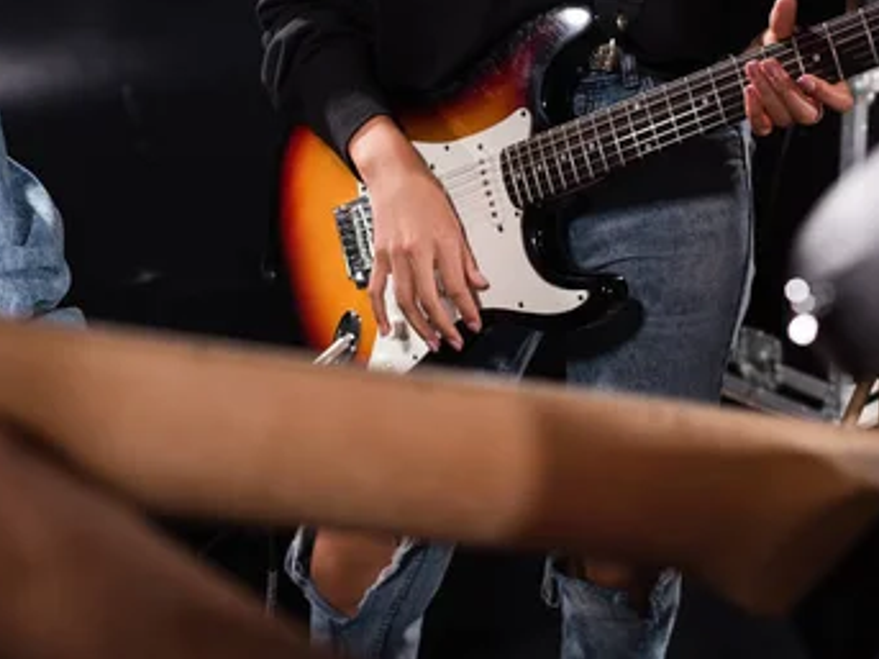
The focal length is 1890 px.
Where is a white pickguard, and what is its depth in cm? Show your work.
Position in the image: (483, 239)
Edges: (413, 367), (513, 114)
Span in the image = √((513 − 413)² + (367 − 114)²) = 272 px
Real span ≈ 25.4 cm
Depth = focal length × real span / span in the image = 1890 × 25.4 / 272 = 176.5 cm
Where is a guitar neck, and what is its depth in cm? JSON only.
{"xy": [729, 80], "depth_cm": 165.4}
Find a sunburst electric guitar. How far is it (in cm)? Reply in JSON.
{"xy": [557, 155], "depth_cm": 172.1}
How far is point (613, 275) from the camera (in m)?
1.70
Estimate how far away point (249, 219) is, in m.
2.58
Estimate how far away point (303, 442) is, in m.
0.87
